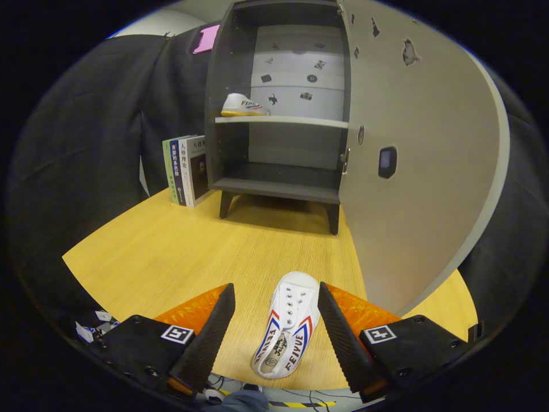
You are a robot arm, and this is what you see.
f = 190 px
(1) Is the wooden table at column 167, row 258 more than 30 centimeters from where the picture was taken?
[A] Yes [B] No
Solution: [A]
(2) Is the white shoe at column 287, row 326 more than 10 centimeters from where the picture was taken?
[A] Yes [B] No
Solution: [A]
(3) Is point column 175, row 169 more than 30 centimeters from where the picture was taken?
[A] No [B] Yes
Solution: [B]
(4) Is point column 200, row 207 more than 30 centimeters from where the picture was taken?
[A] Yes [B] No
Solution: [A]
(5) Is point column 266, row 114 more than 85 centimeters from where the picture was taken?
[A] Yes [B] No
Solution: [B]
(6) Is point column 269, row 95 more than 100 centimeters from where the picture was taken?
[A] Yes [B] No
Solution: [B]
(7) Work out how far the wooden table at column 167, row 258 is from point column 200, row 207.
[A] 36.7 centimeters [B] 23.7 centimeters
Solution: [B]
